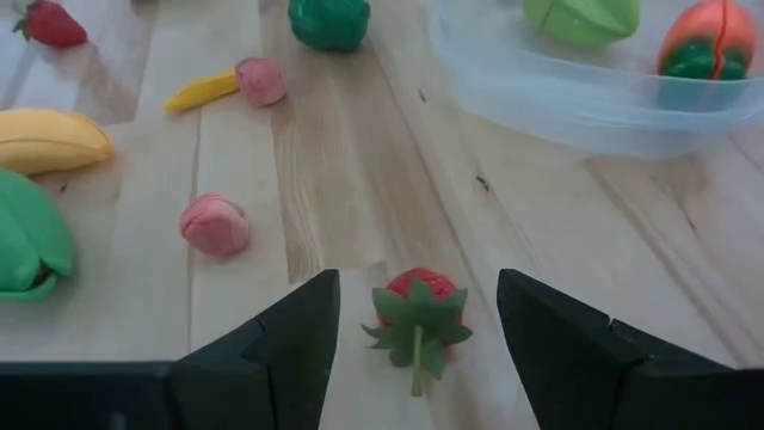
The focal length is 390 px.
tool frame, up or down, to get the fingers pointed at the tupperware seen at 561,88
up
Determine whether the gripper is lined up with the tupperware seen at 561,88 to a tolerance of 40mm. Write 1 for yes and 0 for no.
0
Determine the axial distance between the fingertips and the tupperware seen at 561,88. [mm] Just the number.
84
